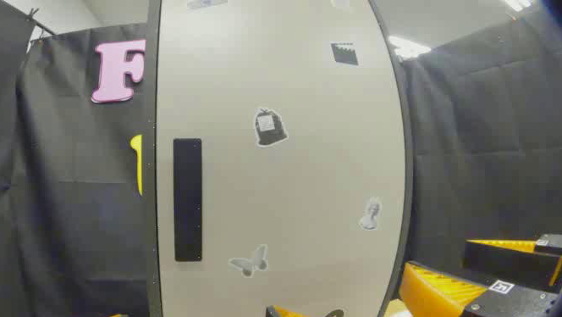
pixel (21, 69) z-depth ... 71 centimetres
pixel (294, 241) z-depth ... 33 centimetres
pixel (289, 166) z-depth ... 33 centimetres
pixel (179, 157) z-depth ... 29 centimetres
pixel (17, 62) z-depth ... 67 centimetres
pixel (249, 49) z-depth ... 33 centimetres
